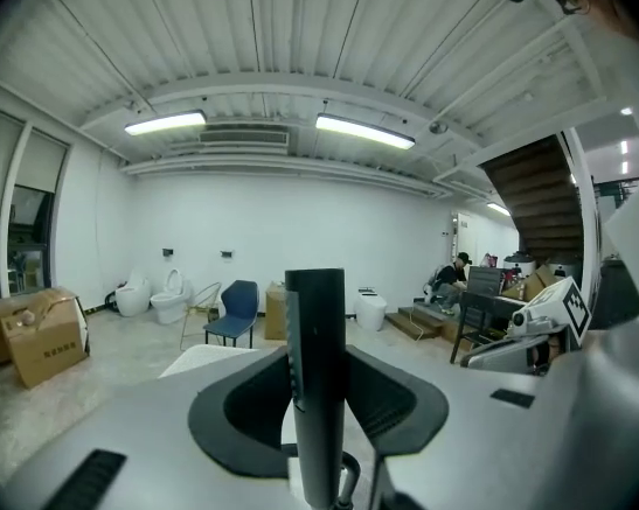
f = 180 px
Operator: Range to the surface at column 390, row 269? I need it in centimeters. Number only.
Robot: 319.2
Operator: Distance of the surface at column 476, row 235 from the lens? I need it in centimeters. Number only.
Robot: 349.4
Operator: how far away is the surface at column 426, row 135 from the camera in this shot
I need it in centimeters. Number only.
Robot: 192.9
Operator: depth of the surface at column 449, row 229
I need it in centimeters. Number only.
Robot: 347.3
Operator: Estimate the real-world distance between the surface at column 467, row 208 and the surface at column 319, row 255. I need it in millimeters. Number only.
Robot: 3968
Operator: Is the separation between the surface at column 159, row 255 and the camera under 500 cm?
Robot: yes
